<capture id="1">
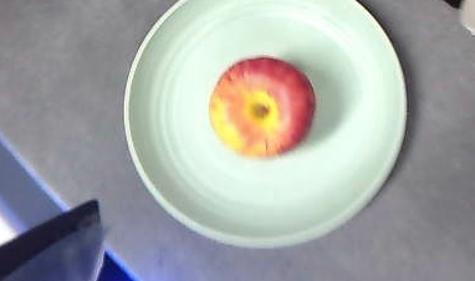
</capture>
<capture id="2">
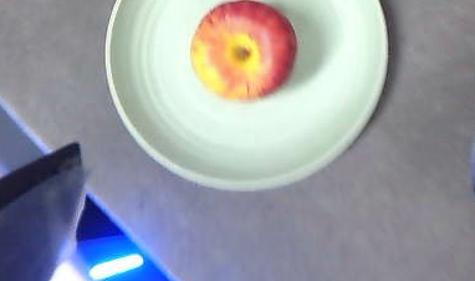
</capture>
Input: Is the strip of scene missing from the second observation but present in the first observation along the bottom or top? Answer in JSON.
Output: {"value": "top"}
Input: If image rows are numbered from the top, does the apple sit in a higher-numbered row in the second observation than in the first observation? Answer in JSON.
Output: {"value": "no"}
